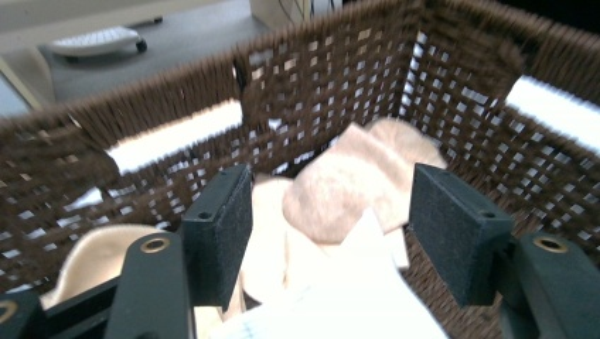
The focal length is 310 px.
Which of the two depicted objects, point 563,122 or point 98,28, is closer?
point 563,122

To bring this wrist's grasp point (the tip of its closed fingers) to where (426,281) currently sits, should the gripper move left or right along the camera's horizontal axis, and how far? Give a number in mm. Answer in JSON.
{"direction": "right", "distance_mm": 68}

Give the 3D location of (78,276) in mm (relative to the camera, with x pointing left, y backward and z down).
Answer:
(113, -155, 54)

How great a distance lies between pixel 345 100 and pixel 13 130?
0.190 metres

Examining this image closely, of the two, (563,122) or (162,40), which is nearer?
(563,122)

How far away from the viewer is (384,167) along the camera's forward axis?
0.223m

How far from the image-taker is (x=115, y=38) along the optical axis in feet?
4.925

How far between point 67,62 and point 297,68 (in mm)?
1884

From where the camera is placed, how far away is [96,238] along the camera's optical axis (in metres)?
0.163

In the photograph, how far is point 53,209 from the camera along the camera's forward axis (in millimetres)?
157

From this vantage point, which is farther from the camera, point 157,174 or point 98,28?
point 98,28

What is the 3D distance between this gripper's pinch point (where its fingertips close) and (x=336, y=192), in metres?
0.093

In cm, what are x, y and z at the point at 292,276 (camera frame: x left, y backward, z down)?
(0.5, -18.2, 6.3)

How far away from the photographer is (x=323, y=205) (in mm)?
201

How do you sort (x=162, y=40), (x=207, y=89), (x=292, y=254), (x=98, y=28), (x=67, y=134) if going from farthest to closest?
(x=162, y=40), (x=98, y=28), (x=292, y=254), (x=207, y=89), (x=67, y=134)

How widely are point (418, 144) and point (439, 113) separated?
29mm

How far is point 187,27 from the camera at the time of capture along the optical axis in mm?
1820

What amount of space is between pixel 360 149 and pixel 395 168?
0.030 m

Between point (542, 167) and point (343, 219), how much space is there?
13.0cm

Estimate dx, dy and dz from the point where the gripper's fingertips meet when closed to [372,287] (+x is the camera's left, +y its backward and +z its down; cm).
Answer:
(-2.9, -5.0, 5.5)

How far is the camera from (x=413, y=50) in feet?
0.777

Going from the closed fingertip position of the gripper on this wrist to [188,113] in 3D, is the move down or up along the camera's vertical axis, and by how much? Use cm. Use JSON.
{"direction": "up", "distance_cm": 3.8}

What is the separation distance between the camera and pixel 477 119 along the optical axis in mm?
216

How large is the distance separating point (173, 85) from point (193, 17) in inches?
81.24

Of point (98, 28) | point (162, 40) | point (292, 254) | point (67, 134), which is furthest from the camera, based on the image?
point (162, 40)

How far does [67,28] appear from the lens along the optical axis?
41.45 inches

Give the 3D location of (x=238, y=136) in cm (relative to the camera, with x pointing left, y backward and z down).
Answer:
(3.9, -19.6, -2.1)
